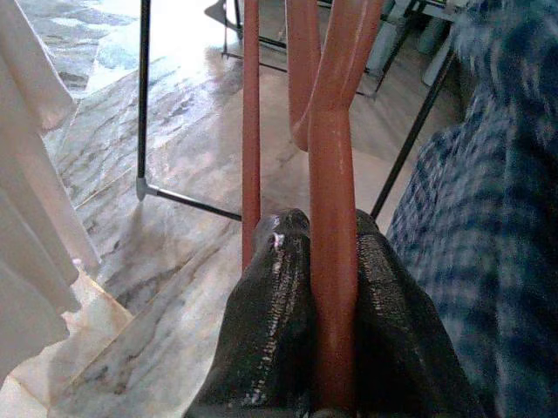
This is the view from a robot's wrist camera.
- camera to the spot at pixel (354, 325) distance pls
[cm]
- Estimated at 6.2 centimeters.
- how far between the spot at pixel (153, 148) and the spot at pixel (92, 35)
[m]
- I'd say 0.524 meters.
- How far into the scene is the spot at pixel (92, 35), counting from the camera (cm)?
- The depth is 114.6 centimeters.
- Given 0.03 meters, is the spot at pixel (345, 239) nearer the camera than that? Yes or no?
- No
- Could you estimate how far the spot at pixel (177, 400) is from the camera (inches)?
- Roughly 26.4 inches from the viewpoint.
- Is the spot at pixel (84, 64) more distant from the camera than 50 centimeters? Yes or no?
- Yes
